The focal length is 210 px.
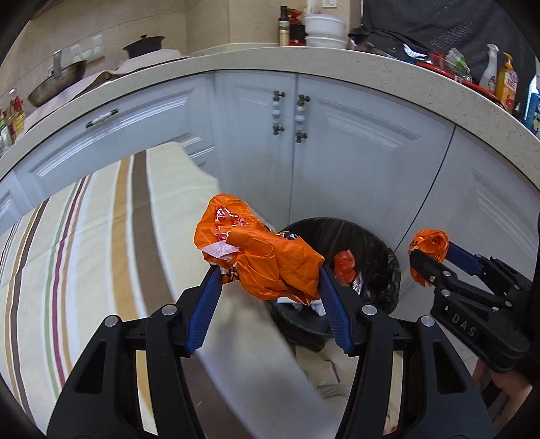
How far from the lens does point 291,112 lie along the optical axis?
456 mm

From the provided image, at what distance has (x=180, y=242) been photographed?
0.192 meters

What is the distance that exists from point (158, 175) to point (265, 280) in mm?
271

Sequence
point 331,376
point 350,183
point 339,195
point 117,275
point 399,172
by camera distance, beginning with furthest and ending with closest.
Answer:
point 331,376, point 339,195, point 350,183, point 399,172, point 117,275

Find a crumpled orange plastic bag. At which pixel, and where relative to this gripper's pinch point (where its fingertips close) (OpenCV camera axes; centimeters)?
(260,250), offset (-0.5, -1.8, -2.4)

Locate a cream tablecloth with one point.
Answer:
[84, 253]

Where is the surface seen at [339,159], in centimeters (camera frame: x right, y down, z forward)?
(15.0, -12.8, 42.6)

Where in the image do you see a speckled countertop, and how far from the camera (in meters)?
[304, 57], 0.316 meters

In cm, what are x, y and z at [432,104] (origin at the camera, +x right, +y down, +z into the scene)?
(23.0, -16.2, 19.6)

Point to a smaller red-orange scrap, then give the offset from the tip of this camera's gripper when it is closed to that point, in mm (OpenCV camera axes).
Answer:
(344,265), offset (149, 61, 266)

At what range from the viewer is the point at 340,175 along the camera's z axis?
44.8 centimetres

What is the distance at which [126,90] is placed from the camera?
425mm

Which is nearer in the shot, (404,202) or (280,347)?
(280,347)

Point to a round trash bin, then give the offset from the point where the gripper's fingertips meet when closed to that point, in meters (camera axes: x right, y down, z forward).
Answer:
[381,250], offset (0.236, 0.033, 0.265)

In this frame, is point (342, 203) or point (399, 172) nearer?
point (399, 172)

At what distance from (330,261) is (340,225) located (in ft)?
0.289

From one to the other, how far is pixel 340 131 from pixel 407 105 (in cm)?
15.7

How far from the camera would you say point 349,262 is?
1.289ft

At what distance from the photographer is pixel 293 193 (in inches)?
24.18

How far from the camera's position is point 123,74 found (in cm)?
41.2

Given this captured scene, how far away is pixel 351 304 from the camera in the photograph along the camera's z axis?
7.8 centimetres

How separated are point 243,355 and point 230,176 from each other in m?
0.857
